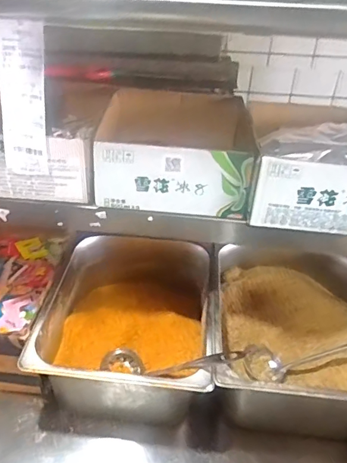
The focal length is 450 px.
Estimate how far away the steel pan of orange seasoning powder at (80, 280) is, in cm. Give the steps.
Edges: (24, 345), (216, 345)
Real span ≈ 32.1 cm
Span in the image = 216 - 24 = 192 px
Depth = focal length * real span / span in the image = 450 * 32.1 / 192 = 75.2 cm
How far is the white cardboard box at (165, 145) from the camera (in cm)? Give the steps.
Edges: (92, 154), (257, 154)
Real span ≈ 24.8 cm
Span in the image = 257 - 92 = 165 px
Depth = focal length * real span / span in the image = 450 * 24.8 / 165 = 67.6 cm
